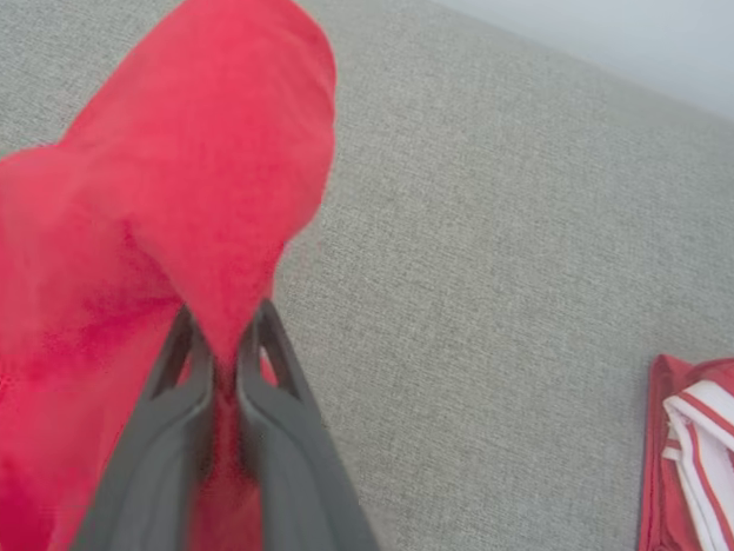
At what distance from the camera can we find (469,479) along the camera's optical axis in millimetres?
248

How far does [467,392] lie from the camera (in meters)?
0.26

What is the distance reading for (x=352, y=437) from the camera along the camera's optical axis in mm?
237

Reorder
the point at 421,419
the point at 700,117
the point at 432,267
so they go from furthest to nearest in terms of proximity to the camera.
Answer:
1. the point at 700,117
2. the point at 432,267
3. the point at 421,419

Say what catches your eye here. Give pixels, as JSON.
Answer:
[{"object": "red garment", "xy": [199, 145]}]

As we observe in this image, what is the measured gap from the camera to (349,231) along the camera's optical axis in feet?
0.89

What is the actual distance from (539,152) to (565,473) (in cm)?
16.5

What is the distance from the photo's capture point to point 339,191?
0.912ft

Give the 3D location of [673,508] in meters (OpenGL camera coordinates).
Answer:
(0.121, -0.093, -0.264)

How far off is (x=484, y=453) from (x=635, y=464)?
0.07 m

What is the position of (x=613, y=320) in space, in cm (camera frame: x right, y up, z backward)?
(11.3, -2.1, -30.1)

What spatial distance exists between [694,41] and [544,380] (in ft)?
1.25

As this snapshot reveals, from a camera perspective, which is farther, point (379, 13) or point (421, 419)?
point (379, 13)

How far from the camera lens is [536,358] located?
0.28 meters

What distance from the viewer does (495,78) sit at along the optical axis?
0.36 meters

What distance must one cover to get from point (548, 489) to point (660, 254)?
0.467 ft

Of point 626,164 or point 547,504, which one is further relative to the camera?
point 626,164

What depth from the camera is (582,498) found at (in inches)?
10.31
